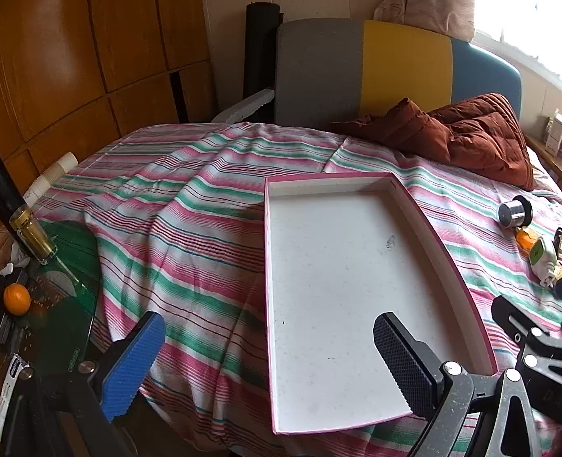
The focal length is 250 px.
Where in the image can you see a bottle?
(32, 236)

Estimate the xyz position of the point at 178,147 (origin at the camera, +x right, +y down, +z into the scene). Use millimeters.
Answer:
(-233, -188, 523)

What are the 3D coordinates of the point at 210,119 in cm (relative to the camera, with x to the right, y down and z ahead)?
(-39.9, -63.3, 131.4)

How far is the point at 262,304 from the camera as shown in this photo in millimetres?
217

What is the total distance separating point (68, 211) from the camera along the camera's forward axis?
361mm

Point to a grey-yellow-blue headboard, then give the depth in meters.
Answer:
(373, 73), 0.787 meters

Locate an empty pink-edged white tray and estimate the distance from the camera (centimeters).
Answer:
[352,281], 23.2 centimeters

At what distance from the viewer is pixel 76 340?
18.8cm

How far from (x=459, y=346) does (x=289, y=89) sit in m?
1.05

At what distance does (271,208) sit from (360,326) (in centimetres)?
18.5

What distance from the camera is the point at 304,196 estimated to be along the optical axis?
1.101 ft

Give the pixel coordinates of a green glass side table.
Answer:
(63, 293)

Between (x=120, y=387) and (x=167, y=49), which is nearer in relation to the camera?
(x=120, y=387)

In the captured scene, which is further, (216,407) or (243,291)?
(243,291)

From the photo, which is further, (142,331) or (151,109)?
(151,109)

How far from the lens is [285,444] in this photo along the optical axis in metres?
0.13

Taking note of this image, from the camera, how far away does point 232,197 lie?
0.35 m

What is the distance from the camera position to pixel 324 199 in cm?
33.0

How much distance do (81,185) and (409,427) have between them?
2.338 ft

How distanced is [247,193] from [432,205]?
0.28 metres

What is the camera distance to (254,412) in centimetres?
14.9
